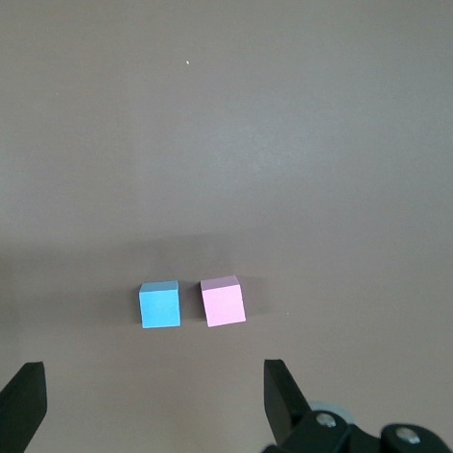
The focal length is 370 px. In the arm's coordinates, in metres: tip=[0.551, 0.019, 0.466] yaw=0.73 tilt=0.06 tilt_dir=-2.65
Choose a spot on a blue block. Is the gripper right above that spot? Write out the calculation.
Blue block: pixel (159, 297)
Spot straight below the gripper: (187, 238)
Offset right in the image ≈ -0.043 m
Offset up in the image ≈ -0.085 m
Image right, in the arm's axes = (cos(yaw), sin(yaw)) = (cos(0.73), sin(0.73)) = (0.745, 0.667)
Image up, in the arm's axes = (-sin(yaw), cos(yaw)) = (-0.667, 0.745)
Move = offset right × image right + offset up × image up = -0.043 × (0.745, 0.667) + (-0.085) × (-0.667, 0.745) = (0.025, -0.092) m
Goal = tip + move = (0.551, 0.019) + (0.025, -0.092) = (0.576, -0.073) m
Distance to move = √(0.025² + (-0.092)²) = 0.095 m
Lined up (within 0.02 m)? 0.095 ≥ 0.02, so no
